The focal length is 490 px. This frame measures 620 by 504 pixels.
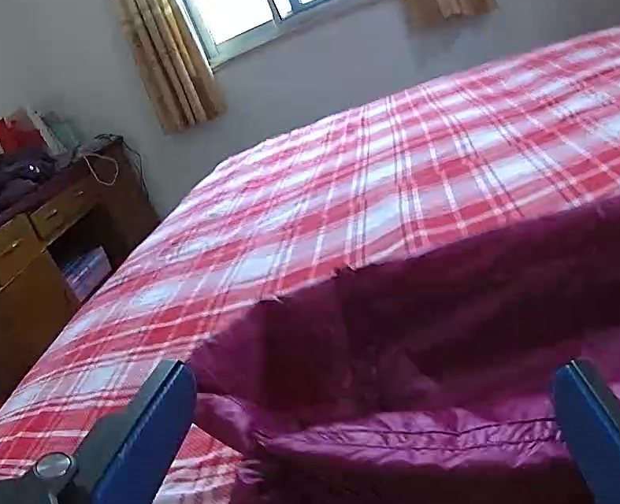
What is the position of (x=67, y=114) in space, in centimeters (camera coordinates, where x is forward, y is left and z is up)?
(235.9, 135.2, 72.6)

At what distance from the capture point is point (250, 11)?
210.2 cm

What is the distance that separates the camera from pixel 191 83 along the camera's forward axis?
209.7cm

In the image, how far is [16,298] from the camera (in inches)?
59.80

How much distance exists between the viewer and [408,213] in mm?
531

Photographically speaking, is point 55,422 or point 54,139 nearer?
point 55,422

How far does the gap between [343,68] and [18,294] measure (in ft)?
5.358

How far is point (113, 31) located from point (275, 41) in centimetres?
86.3

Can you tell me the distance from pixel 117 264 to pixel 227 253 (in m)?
1.729

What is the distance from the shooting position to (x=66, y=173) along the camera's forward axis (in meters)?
1.956

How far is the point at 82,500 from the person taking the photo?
69 millimetres

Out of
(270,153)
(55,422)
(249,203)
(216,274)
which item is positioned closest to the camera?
(55,422)

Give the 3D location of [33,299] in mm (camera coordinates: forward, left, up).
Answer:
(1596, 1035, -184)

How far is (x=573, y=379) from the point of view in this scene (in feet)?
0.320

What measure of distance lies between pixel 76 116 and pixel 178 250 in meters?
2.021

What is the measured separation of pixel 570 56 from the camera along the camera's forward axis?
89.4 centimetres

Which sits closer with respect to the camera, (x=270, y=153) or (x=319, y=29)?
(x=270, y=153)
